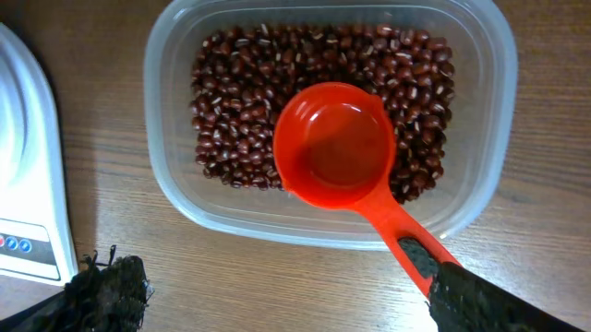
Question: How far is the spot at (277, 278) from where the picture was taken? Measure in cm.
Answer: around 23.3 centimetres

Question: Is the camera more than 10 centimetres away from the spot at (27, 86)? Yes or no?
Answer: yes

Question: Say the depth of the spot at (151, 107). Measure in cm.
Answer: around 14.5 centimetres

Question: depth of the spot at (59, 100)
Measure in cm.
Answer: around 23.9 centimetres

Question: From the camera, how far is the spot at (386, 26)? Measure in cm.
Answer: around 14.3 centimetres

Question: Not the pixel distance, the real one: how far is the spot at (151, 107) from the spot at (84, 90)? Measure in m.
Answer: around 0.134 metres

